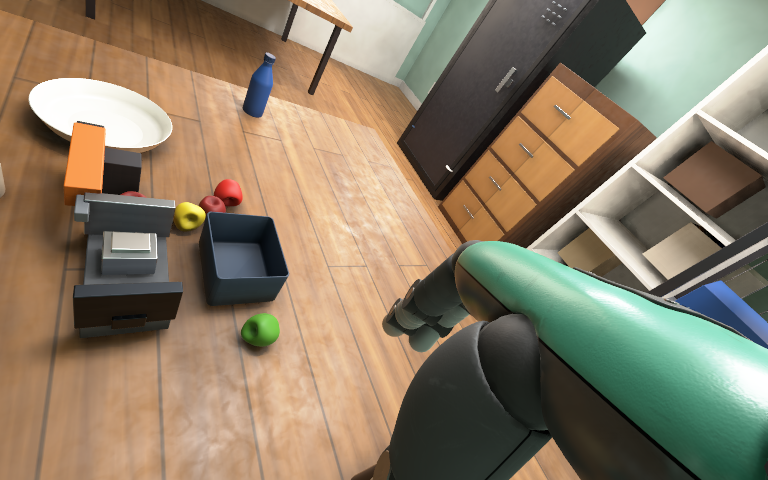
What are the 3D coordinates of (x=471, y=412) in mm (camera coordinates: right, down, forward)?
(23, 45, 87)

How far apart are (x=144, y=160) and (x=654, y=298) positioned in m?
0.936

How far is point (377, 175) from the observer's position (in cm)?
130.0

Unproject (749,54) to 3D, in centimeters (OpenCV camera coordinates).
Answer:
(261.7, -132.8, 239.9)

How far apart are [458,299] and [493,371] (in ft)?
0.279

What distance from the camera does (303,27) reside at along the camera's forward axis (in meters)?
4.109

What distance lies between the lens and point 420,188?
3.265 m

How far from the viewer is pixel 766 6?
2.345m

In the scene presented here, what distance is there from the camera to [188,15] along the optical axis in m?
3.138

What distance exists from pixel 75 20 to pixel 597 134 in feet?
11.490

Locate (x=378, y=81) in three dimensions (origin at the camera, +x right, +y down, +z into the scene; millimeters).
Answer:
(-81, -2345, 4956)

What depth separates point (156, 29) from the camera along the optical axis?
267.5 centimetres

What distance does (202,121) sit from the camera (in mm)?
963

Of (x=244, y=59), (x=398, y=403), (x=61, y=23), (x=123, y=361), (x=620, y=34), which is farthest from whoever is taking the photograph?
(x=244, y=59)

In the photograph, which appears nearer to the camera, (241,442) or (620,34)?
(241,442)

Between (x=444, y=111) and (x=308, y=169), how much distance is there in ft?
8.107

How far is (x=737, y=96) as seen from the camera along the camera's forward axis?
183.0cm

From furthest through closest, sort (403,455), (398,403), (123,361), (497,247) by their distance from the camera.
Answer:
1. (398,403)
2. (123,361)
3. (497,247)
4. (403,455)

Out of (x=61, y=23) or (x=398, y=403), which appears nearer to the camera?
(x=398, y=403)

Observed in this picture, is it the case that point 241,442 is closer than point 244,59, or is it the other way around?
point 241,442

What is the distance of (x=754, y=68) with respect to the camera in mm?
1662

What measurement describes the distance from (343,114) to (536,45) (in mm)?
1848

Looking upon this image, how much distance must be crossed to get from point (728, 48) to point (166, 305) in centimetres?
381.0
